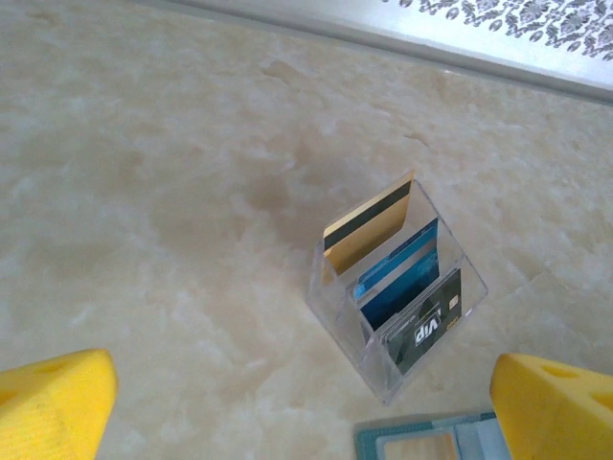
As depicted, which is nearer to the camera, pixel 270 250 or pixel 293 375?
pixel 293 375

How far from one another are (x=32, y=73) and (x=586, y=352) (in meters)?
0.534

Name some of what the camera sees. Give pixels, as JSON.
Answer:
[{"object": "clear rack", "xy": [421, 359]}]

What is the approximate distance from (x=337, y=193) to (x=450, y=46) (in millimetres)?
282

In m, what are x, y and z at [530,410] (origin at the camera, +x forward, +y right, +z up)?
(0.079, 0.049, -0.038)

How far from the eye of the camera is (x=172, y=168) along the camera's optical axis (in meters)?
0.303

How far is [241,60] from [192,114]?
87 millimetres

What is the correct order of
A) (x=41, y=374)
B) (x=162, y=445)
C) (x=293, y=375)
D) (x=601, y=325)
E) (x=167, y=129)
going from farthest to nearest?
(x=601, y=325) > (x=167, y=129) > (x=293, y=375) > (x=162, y=445) > (x=41, y=374)

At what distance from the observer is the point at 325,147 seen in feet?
1.159

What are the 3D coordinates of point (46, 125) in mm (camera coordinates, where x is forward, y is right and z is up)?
(290, -198, 84)

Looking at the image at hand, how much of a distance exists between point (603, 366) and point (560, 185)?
19.4 centimetres

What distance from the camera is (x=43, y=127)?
28.9 centimetres

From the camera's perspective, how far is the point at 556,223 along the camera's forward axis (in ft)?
1.285

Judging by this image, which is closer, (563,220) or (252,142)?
(252,142)

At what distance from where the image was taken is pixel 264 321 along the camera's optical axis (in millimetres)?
271

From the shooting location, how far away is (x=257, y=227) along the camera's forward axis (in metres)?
0.301

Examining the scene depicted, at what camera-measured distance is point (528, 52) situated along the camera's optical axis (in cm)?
47.4

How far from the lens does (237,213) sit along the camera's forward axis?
0.301m
